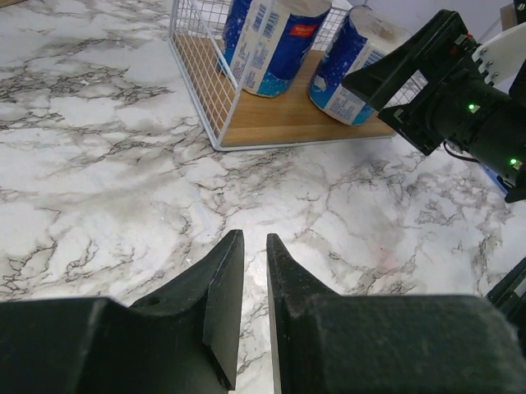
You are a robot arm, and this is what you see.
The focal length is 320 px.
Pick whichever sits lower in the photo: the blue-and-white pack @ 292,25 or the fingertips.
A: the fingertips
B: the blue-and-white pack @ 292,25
A

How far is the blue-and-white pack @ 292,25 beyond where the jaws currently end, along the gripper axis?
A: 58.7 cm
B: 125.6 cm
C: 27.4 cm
C

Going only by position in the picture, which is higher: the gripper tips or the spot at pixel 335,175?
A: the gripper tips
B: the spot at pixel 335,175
B

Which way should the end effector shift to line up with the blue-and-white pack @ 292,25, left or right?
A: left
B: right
B

